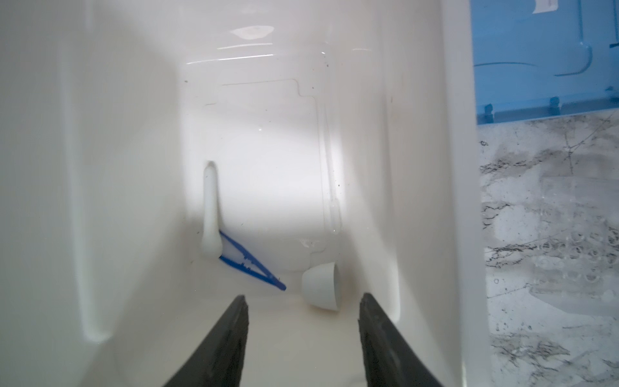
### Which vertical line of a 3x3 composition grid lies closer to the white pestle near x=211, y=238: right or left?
left

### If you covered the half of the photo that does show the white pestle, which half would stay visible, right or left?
right

